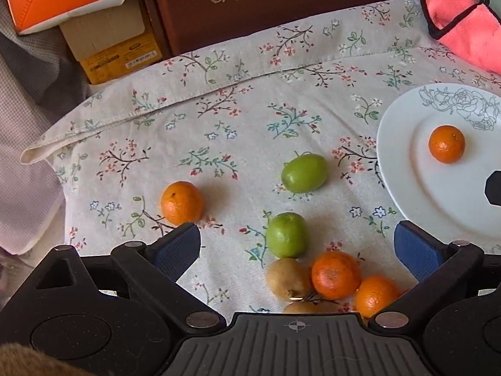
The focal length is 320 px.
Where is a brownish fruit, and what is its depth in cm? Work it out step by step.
Position in the image: (288, 278)
Edge pixels: (266, 284), (309, 275)
Size in pixels = √((309 − 266)² + (284 − 275)²) = 44 px
Real size ≈ 2.8 cm
Distance from the camera = focal length × real size ÷ size in pixels = 320 × 2.8 ÷ 44 = 20.4 cm
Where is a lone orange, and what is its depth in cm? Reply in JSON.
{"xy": [182, 202], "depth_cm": 22.5}
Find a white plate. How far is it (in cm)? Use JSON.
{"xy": [471, 217], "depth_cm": 22.9}
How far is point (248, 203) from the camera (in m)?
0.253
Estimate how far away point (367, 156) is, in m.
0.275
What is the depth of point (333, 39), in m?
0.360
